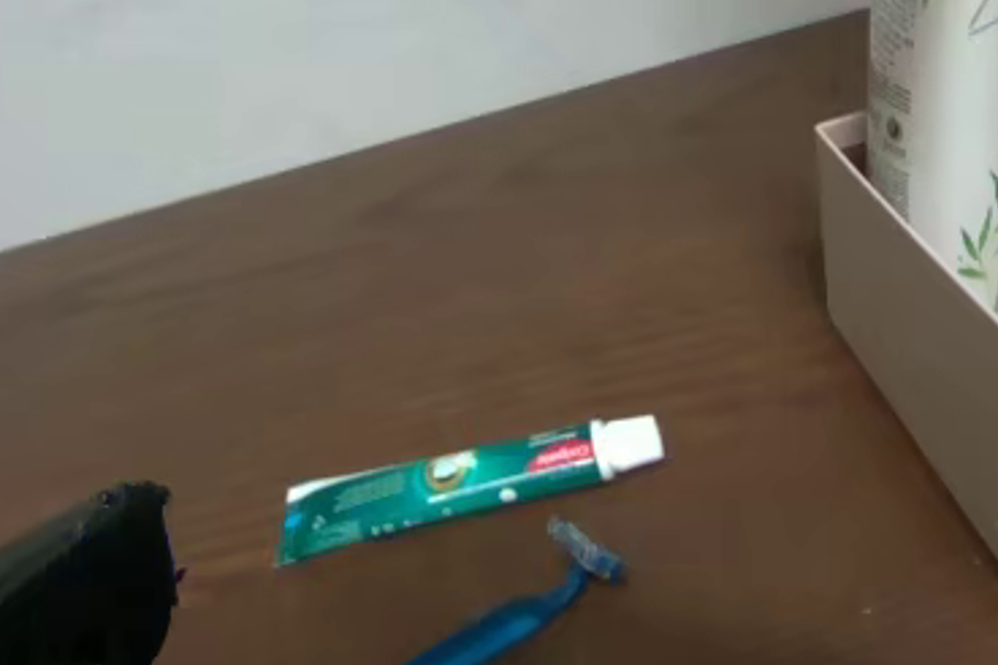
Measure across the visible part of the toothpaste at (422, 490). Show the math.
Actual size ≈ 14.3 cm
Opposite edges: (285, 526), (658, 429)
Apparent size = sqrt((658 - 285)^2 + (526 - 429)^2) = 385 px
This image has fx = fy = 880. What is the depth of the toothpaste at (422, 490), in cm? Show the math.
Depth = focal length * actual size / apparent size = 880 * 14.3 / 385 = 32.7 cm
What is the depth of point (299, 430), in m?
0.38
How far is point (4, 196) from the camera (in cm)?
57.9
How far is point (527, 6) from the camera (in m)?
0.59
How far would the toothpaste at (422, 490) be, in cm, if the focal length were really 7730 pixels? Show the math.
Depth = focal length * actual size / apparent size = 7730 * 14.3 / 385 = 287.1 cm
